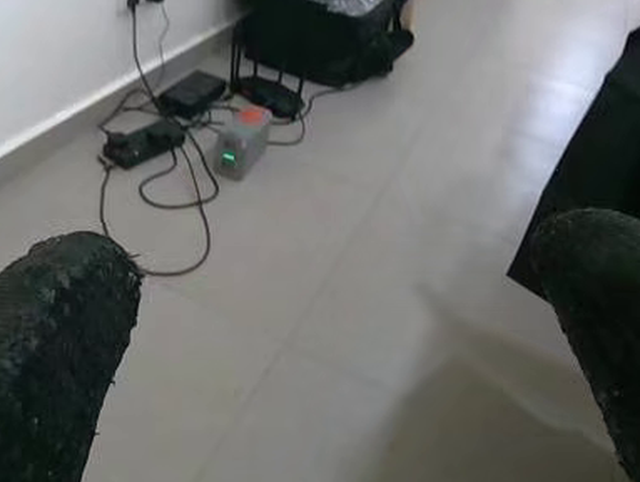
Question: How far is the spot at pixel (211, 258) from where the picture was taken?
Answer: approx. 1.226m

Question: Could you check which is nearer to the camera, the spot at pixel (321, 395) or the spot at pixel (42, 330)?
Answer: the spot at pixel (42, 330)

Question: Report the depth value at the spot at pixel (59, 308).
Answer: approx. 0.077m

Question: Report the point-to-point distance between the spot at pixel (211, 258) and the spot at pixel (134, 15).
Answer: approx. 0.626m

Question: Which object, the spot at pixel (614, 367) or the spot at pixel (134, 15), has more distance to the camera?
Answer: the spot at pixel (134, 15)

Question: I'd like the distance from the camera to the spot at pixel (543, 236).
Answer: approx. 0.102m

